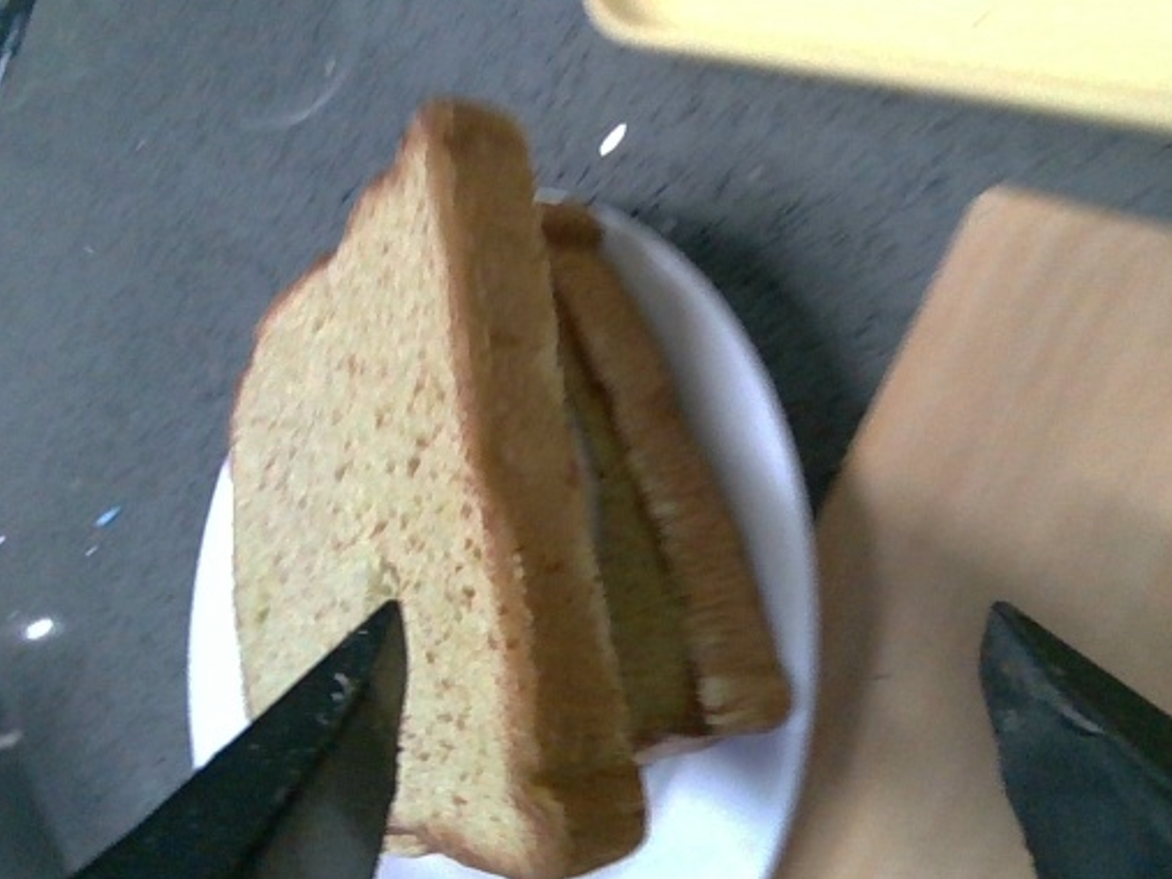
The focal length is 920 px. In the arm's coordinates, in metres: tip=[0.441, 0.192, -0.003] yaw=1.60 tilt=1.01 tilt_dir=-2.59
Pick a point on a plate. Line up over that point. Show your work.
Plate: at (752, 491)
Where the gripper would land: (906, 657)
Error right in the picture ≈ -0.017 m
Error up in the picture ≈ 0.027 m
Picture right, in the arm's axes = (cos(yaw), sin(yaw)) = (cos(1.60), sin(1.60)) = (-0.029, 1.000)
Picture up, in the arm's axes = (-sin(yaw), cos(yaw)) = (-1.000, -0.029)
Move = error right · picture right + error up · picture up = -0.017 · (-0.029, 1.000) + 0.027 · (-1.000, -0.029) = (-0.027, -0.018) m
Target = tip + move = (0.441, 0.192) + (-0.027, -0.018) = (0.414, 0.174) m
Distance to move = √((-0.027)² + (-0.018)²) = 0.032 m
Lined up already (within 0.02 m)? 0.032 ≥ 0.02, so no
